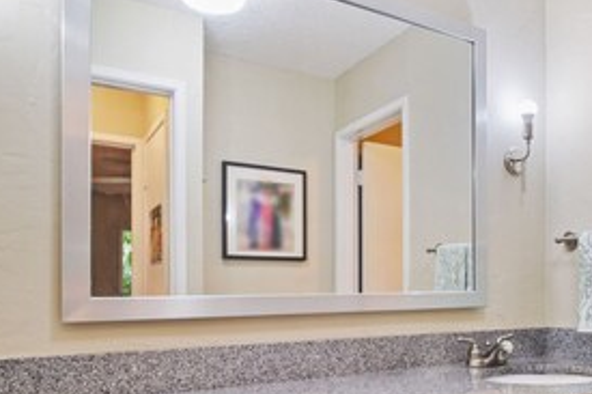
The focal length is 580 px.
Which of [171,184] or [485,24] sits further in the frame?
[485,24]

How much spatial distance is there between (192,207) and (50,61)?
39cm

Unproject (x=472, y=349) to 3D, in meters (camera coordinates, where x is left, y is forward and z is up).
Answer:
(-0.52, 1.61, -0.45)

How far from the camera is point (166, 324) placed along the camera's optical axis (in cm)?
141

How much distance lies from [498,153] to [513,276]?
0.41 meters

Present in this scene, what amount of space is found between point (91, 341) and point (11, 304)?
0.16m

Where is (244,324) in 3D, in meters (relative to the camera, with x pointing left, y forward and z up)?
(0.12, 1.49, -0.32)

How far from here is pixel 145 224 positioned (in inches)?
56.1

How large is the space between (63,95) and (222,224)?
1.34 feet

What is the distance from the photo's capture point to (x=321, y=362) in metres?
1.52

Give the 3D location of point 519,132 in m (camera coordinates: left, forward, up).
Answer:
(-0.76, 1.92, 0.22)

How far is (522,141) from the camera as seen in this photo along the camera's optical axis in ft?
6.29

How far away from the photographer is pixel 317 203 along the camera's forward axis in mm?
1616

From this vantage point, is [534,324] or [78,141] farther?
[534,324]

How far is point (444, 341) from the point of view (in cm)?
168

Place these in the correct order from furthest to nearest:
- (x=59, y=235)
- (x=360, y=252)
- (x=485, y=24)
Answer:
(x=485, y=24) > (x=360, y=252) > (x=59, y=235)

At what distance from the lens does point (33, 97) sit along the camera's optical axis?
4.56 feet

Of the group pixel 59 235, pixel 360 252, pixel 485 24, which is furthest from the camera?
pixel 485 24

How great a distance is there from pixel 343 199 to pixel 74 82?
66 centimetres

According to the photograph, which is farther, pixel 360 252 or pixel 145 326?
pixel 360 252

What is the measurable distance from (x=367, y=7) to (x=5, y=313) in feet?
3.88

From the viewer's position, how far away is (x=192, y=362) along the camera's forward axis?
140 centimetres

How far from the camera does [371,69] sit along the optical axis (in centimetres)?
175
